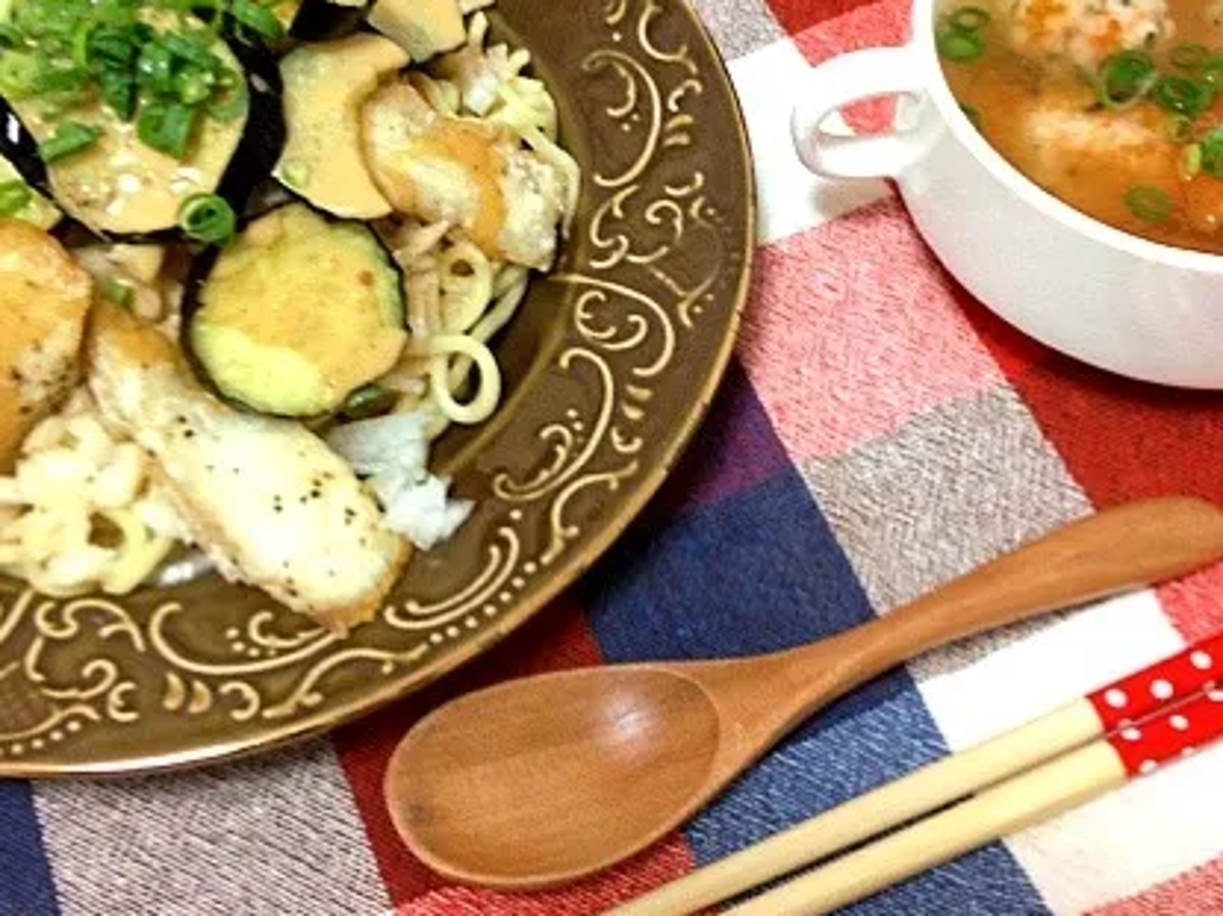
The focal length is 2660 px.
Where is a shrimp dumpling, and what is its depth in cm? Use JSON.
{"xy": [1083, 7], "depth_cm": 59.5}
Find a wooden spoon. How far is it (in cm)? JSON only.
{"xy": [717, 714], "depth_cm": 53.4}
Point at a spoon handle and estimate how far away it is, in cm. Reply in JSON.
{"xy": [1029, 584], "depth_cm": 54.8}
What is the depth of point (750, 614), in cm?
55.9
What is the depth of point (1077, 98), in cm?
59.2
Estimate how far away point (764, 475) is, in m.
0.582
